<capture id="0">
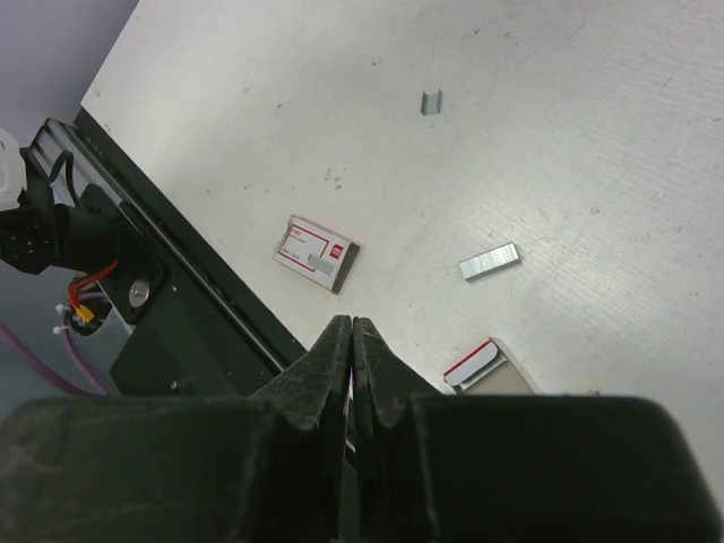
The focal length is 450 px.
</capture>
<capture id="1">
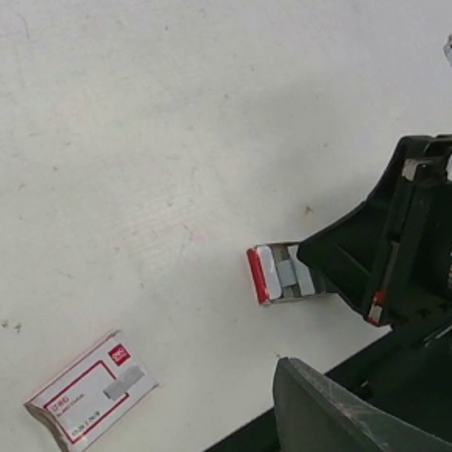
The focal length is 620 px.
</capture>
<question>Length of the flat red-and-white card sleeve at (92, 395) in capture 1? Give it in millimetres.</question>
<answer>Roughly 62 millimetres</answer>
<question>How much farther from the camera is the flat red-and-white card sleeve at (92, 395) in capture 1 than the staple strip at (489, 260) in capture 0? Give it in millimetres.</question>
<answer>56 millimetres</answer>
